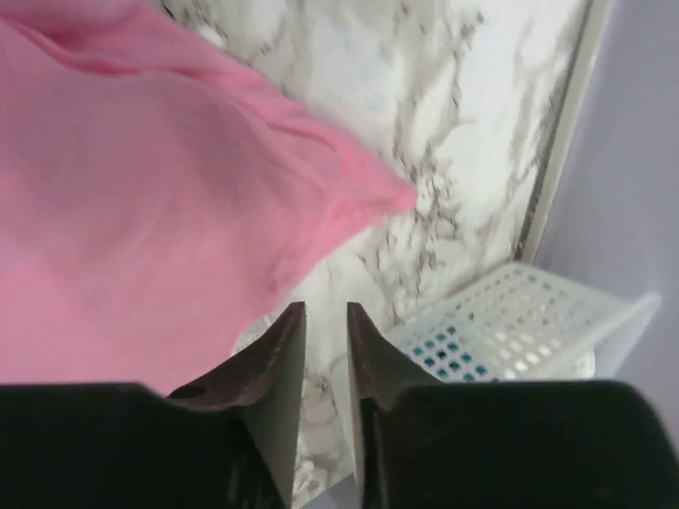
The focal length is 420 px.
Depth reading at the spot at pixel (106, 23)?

About 0.122 m

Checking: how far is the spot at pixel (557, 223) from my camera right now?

About 0.348 m

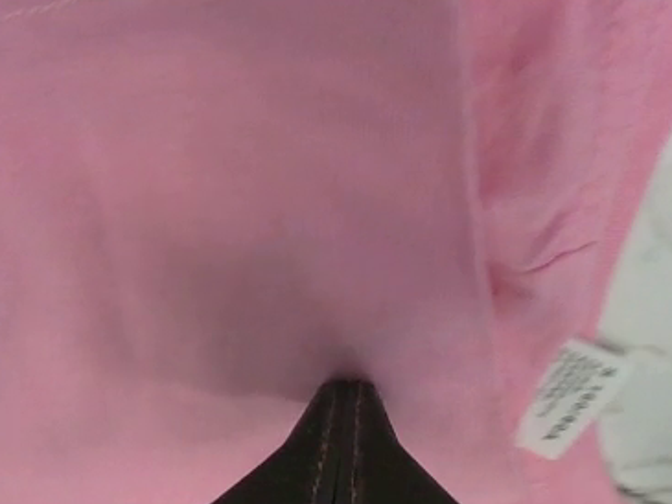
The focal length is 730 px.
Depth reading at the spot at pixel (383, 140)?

About 0.118 m

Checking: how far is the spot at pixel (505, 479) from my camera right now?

About 0.165 m

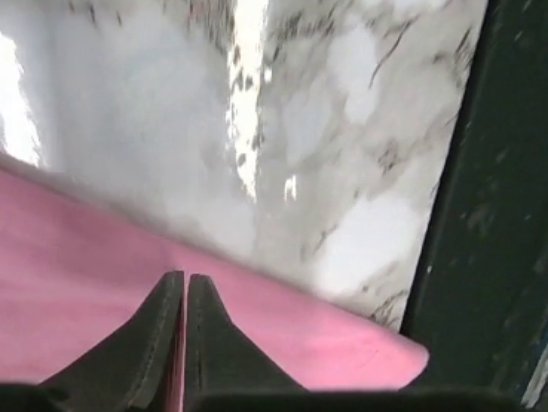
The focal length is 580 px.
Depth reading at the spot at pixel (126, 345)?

About 0.094 m

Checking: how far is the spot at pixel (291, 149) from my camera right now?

About 0.172 m

